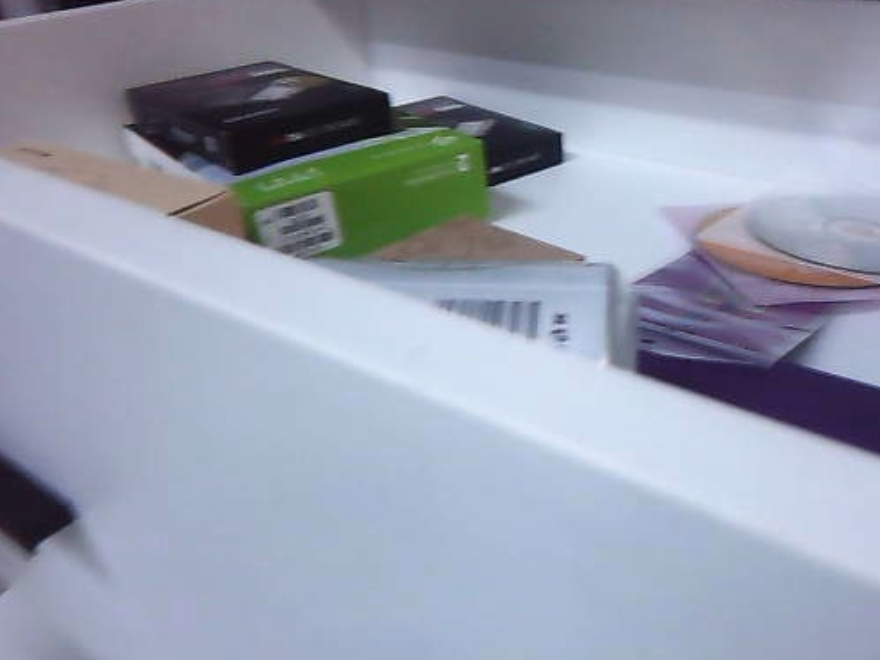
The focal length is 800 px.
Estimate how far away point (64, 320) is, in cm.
16.2
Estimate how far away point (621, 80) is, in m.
0.554
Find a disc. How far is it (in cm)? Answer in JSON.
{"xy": [857, 235], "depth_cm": 43.8}
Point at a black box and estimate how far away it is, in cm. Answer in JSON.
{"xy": [256, 112], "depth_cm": 43.3}
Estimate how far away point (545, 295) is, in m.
0.218
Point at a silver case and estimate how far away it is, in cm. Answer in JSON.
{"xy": [511, 298], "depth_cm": 21.9}
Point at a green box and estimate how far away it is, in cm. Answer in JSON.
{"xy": [364, 188], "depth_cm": 42.3}
